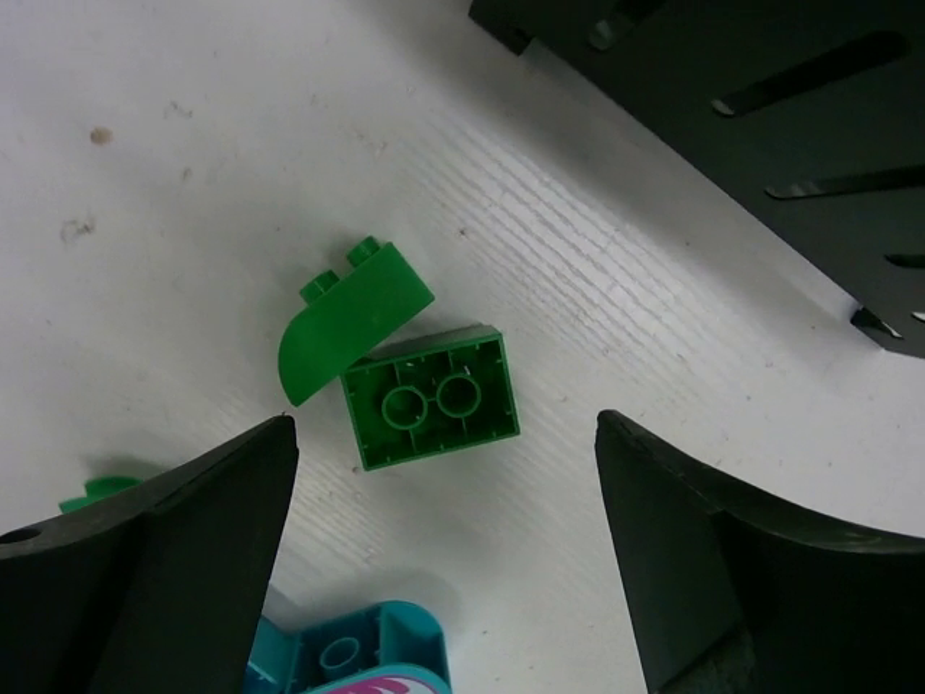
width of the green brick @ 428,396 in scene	5 centimeters
